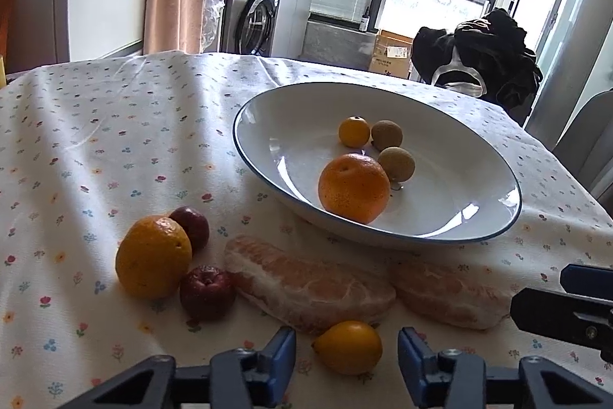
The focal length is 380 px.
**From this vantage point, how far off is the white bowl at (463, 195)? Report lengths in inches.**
About 11.1 inches from the camera.

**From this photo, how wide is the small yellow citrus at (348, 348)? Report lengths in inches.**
My estimate is 1.0 inches.

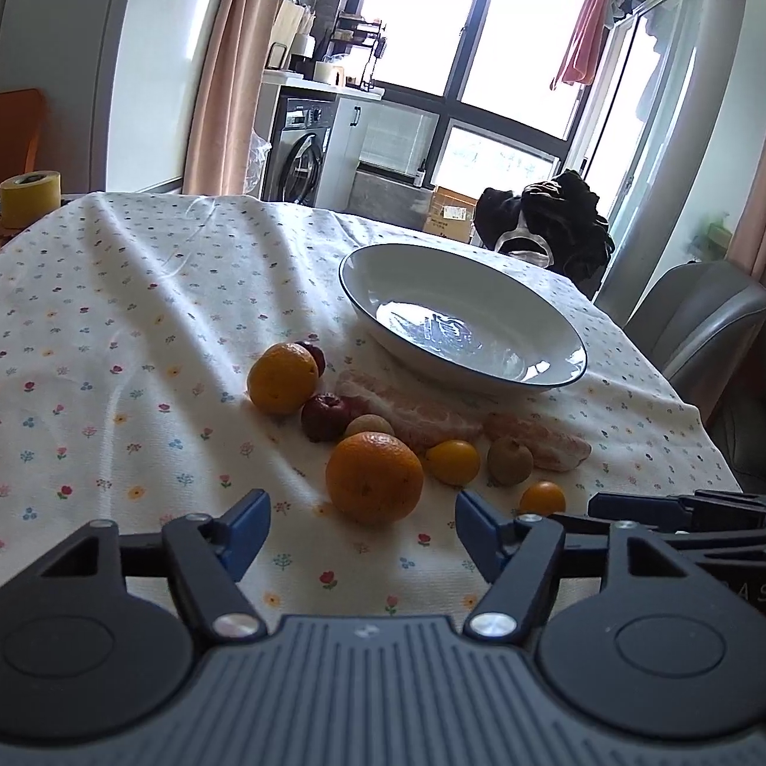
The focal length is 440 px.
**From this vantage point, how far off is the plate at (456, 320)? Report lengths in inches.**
About 14.7 inches from the camera.

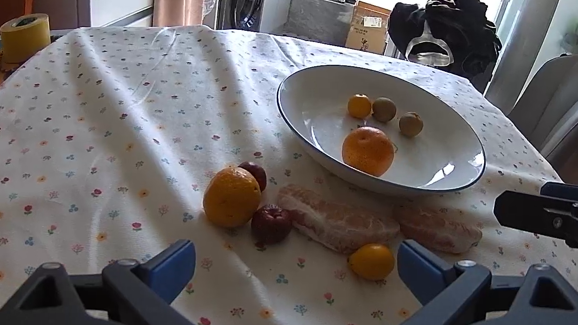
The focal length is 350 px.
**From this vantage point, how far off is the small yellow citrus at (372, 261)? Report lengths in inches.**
About 8.2 inches from the camera.

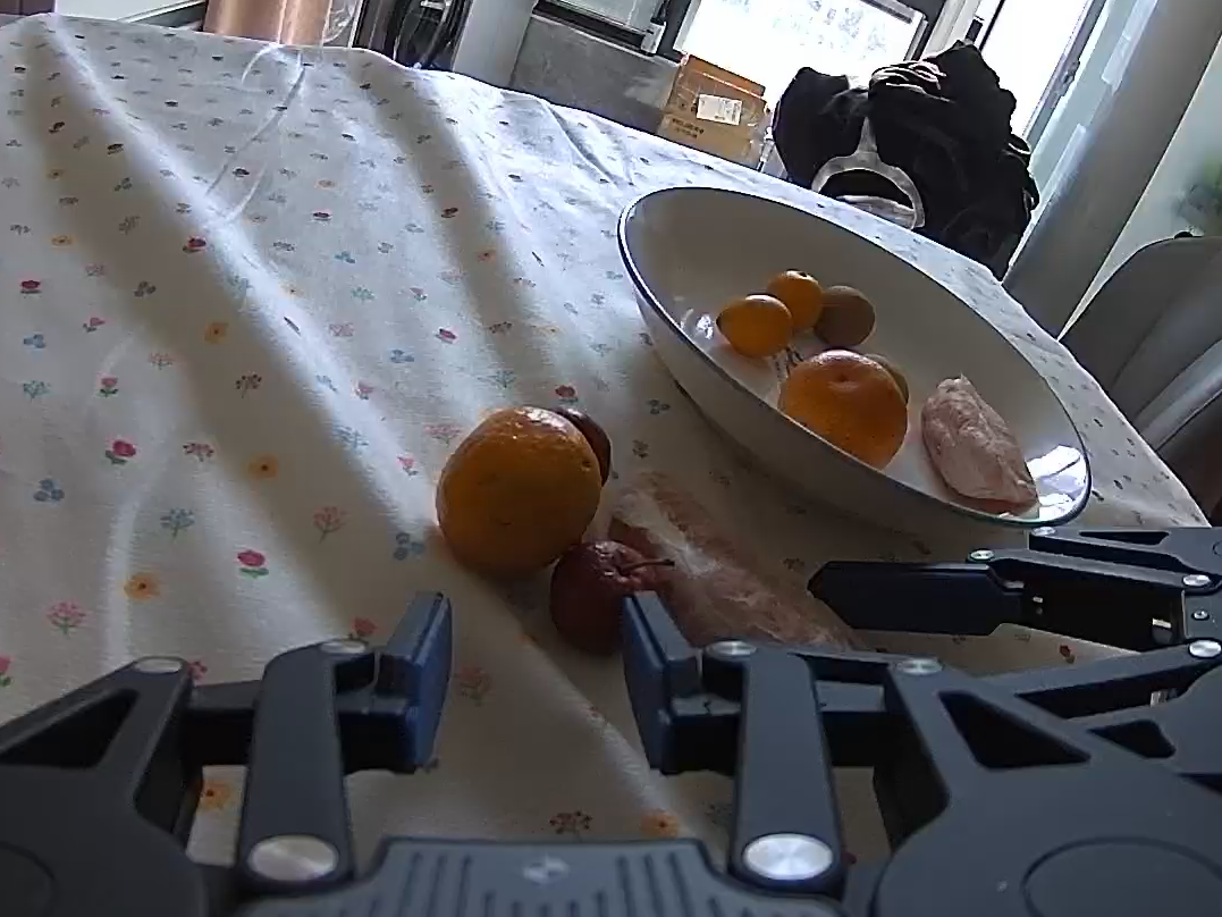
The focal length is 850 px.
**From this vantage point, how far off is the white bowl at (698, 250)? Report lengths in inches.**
About 13.4 inches from the camera.

